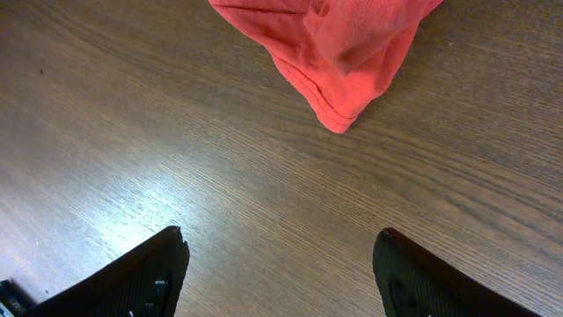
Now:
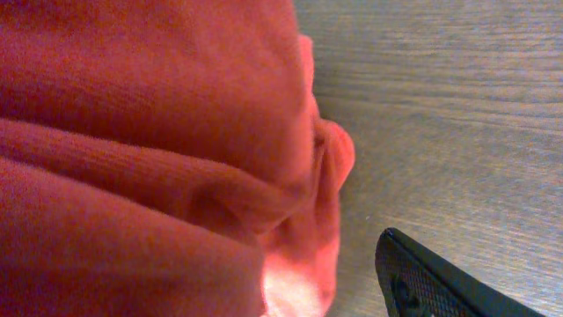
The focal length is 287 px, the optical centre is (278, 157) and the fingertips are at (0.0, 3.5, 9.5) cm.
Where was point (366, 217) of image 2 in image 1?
[449, 43]
